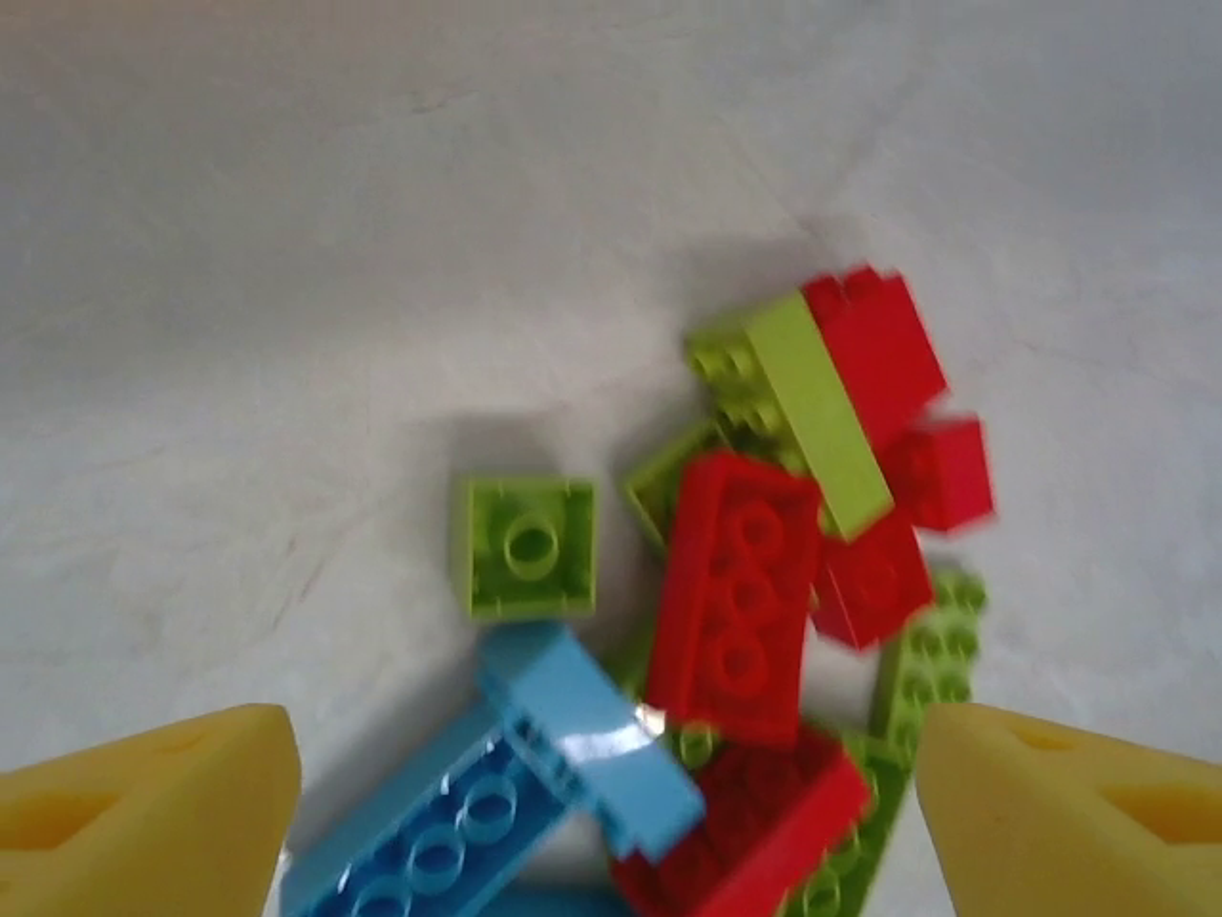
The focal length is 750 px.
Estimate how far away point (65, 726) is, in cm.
16.3
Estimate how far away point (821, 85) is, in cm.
22.0
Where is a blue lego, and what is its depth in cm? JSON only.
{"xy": [566, 717], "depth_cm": 17.2}
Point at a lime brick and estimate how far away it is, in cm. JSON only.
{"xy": [524, 562], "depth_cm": 17.6}
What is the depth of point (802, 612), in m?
0.18
